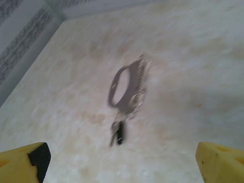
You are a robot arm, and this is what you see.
- Say the depth of pixel 171,96. Give it in metres. No need to be exact. Number only.
= 0.30
- Compared with pixel 183,36, is the key located at 119,133 closer to the camera?
= Yes.
- I want to know how far pixel 175,112 is from the camera. Give it in metres. No need to be exact. Number only.
= 0.28
- Using depth, how far is the key located at 119,133 from pixel 19,117 (metres)? No need to be exact. Number only.
= 0.41
- Where along the depth axis is pixel 19,117, counting from the camera (metres)? No need to be exact. Number only.
= 0.52
